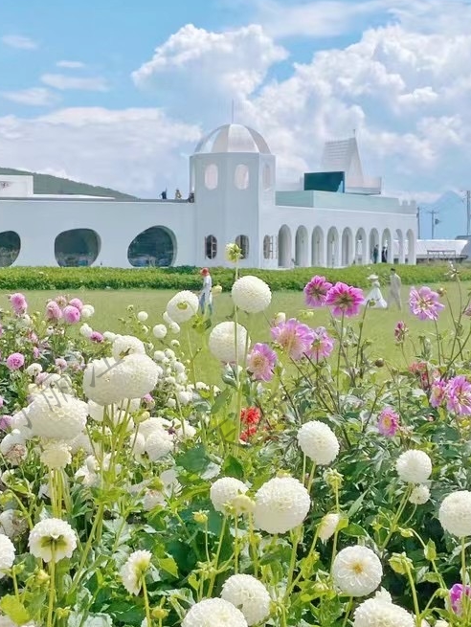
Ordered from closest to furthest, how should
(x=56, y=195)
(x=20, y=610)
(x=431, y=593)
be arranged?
(x=20, y=610), (x=431, y=593), (x=56, y=195)

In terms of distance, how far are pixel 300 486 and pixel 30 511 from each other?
0.80 metres

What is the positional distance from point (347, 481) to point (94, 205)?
108 feet

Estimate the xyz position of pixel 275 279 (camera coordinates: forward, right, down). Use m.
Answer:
(27.35, 1.15, -1.00)

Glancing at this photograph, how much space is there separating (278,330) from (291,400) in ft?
2.21

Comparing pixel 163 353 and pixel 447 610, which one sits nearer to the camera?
pixel 447 610

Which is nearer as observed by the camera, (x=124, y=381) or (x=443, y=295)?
(x=124, y=381)

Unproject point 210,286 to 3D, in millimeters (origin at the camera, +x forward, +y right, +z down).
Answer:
(3578, -97, -102)

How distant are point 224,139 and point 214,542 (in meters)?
35.3

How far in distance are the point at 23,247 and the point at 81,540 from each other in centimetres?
3270

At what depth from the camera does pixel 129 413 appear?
7.23 feet

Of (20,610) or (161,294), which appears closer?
(20,610)

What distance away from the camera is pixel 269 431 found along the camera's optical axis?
3.16 metres

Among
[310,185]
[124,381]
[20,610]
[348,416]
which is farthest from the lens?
[310,185]

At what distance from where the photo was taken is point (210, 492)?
6.45ft

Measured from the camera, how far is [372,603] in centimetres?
142

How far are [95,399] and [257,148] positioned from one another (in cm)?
3538

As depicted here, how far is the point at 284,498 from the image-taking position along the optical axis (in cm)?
157

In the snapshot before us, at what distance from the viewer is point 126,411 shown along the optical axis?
2224mm

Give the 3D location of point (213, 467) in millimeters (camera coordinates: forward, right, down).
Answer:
(2327, -53, 379)

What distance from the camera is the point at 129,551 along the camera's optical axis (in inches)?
85.2

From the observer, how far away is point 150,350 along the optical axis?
3787 millimetres

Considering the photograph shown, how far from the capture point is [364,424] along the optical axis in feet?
10.4
